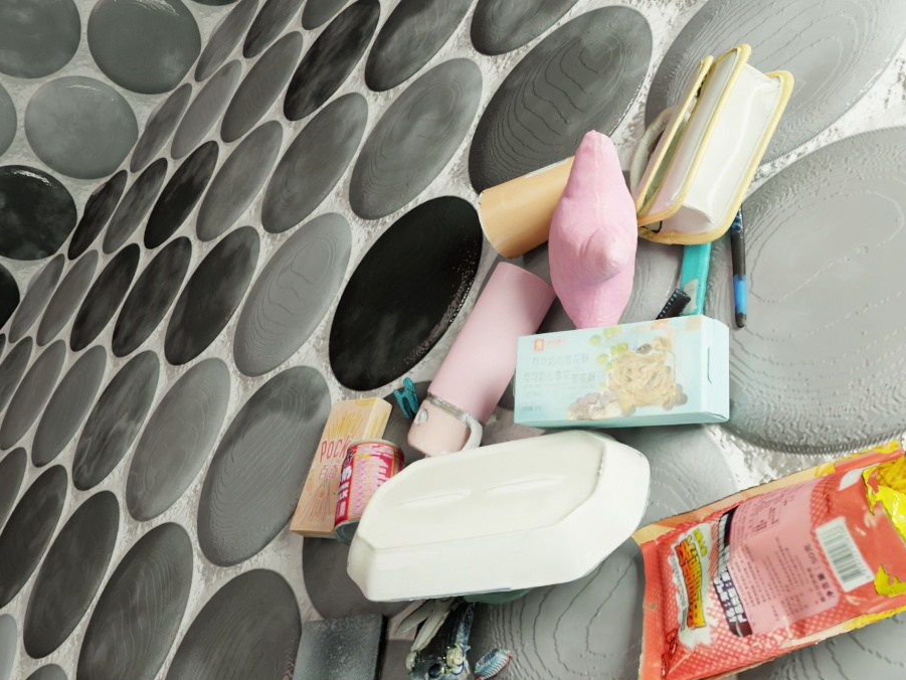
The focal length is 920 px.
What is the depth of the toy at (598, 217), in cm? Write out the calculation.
Edges: (601, 133), (583, 328)
Real size across the view ≈ 17.0 cm
Size in the image = √((601 - 583)² + (328 - 133)²) = 196 px
Distance from the camera = focal length × real size / size in the image = 920 × 17.0 / 196 = 79.8 cm
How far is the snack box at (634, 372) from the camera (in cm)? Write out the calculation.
Edges: (513, 378), (729, 368)
Real size across the view ≈ 17.1 cm
Size in the image = √((729 - 513)² + (378 - 368)²) = 216 px
Distance from the camera = focal length × real size / size in the image = 920 × 17.1 / 216 = 72.8 cm
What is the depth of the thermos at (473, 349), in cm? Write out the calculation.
Edges: (528, 271), (429, 456)
Real size across the view ≈ 20.0 cm
Size in the image = √((528 - 429)² + (456 - 271)²) = 210 px
Distance from the camera = focal length × real size / size in the image = 920 × 20.0 / 210 = 87.6 cm
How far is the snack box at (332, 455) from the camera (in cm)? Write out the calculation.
Edges: (367, 397), (310, 537)
Real size across the view ≈ 16.5 cm
Size in the image = √((367 - 310)² + (537 - 397)²) = 151 px
Distance from the camera = focal length × real size / size in the image = 920 × 16.5 / 151 = 100.5 cm
